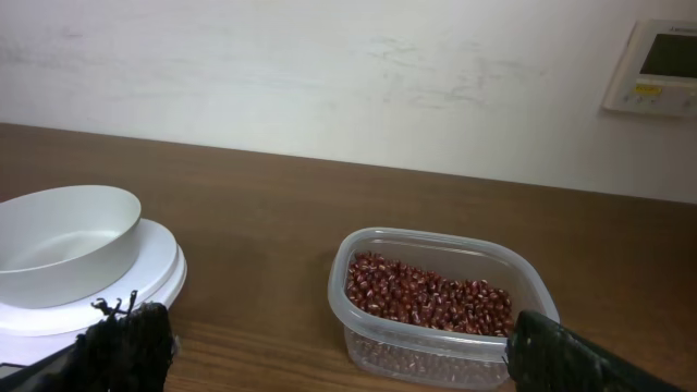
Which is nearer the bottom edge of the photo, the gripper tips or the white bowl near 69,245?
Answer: the gripper tips
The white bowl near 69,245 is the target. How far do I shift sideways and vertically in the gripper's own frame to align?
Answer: left by 25.1 cm, down by 10.2 cm
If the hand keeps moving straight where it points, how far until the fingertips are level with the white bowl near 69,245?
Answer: 19.5 cm
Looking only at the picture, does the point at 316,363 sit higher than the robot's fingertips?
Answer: no
